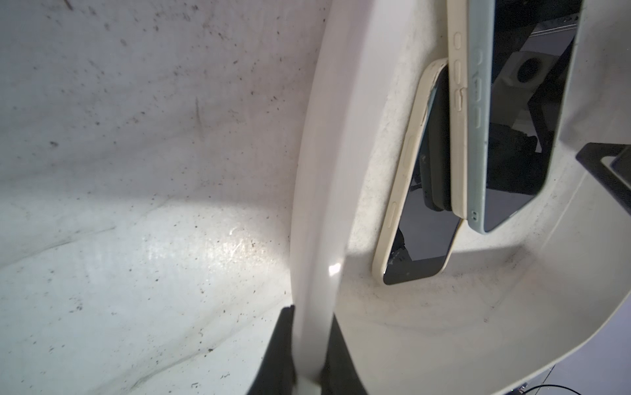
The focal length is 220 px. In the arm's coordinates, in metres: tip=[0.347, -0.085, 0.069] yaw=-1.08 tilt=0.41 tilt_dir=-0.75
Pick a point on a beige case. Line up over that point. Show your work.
Beige case: pixel (419, 114)
Where the gripper would land: (278, 250)
Offset right in the picture ≈ 0.088 m
Offset up in the picture ≈ 0.078 m
Picture right, in the arm's axes = (cos(yaw), sin(yaw)) = (cos(-1.08), sin(-1.08)) = (0.471, -0.882)
Picture up, in the arm's axes = (-sin(yaw), cos(yaw)) = (0.882, 0.471)
Move = offset right × picture right + offset up × picture up = 0.088 × (0.471, -0.882) + 0.078 × (0.882, 0.471) = (0.110, -0.041) m
New position = tip + move = (0.347, -0.085) + (0.110, -0.041) = (0.457, -0.126) m
Length of the move = √(0.110² + (-0.041)²) = 0.117 m
Lined up before the move (within 0.02 m)? 0.117 ≥ 0.02, so no
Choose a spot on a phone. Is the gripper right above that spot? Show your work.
Phone: pixel (500, 74)
Where the gripper would land: (278, 250)
Offset right in the picture ≈ 0.123 m
Offset up in the picture ≈ 0.096 m
Picture right, in the arm's axes = (cos(yaw), sin(yaw)) = (cos(-1.08), sin(-1.08)) = (0.471, -0.882)
Picture up, in the arm's axes = (-sin(yaw), cos(yaw)) = (0.882, 0.471)
Move = offset right × picture right + offset up × picture up = 0.123 × (0.471, -0.882) + 0.096 × (0.882, 0.471) = (0.143, -0.063) m
New position = tip + move = (0.347, -0.085) + (0.143, -0.063) = (0.490, -0.148) m
Length of the move = √(0.143² + (-0.063)²) = 0.156 m
Lined up (within 0.02 m)? 0.156 ≥ 0.02, so no
